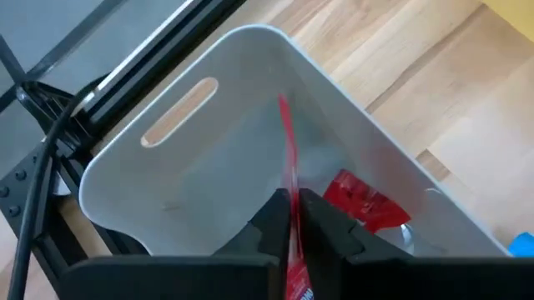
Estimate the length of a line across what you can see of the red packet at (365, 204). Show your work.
Real size ≈ 5.0 cm
Opposite edges: (332, 181), (396, 226)
Size in the image = √((396 − 332)² + (226 − 181)²) = 78 px
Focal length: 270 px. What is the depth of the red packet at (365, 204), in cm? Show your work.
Distance = focal length × real size ÷ size in the image = 270 × 5.0 ÷ 78 = 17.3 cm
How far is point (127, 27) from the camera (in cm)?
116.4
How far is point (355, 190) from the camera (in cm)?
18.6
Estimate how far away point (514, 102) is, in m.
0.182
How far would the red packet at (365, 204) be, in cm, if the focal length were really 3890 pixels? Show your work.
Distance = focal length × real size ÷ size in the image = 3890 × 5.0 ÷ 78 = 249.4 cm
